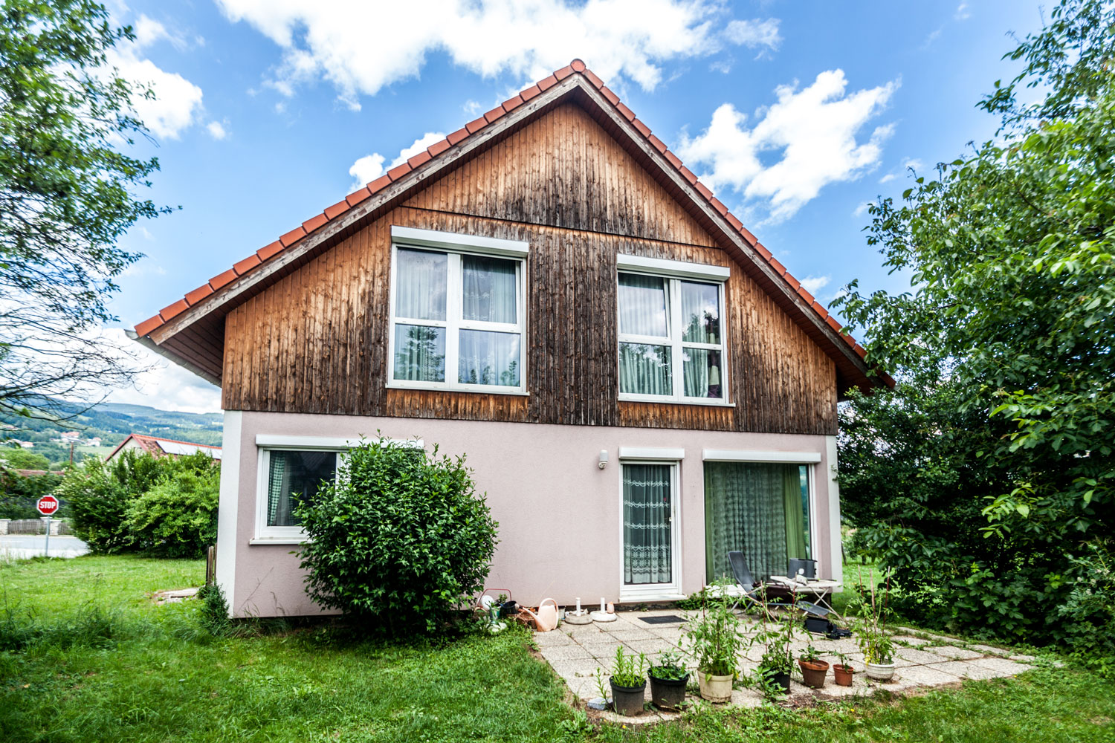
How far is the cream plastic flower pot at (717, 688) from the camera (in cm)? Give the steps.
Edge pixels: (699, 686), (732, 686)
Actual span ≈ 27.2 cm
Span in pixels = 732 − 699 = 33 px
Focal length ≈ 600 px
Distance from the camera = focal length × actual span / span in pixels = 600 × 27.2 / 33 = 494.5 cm
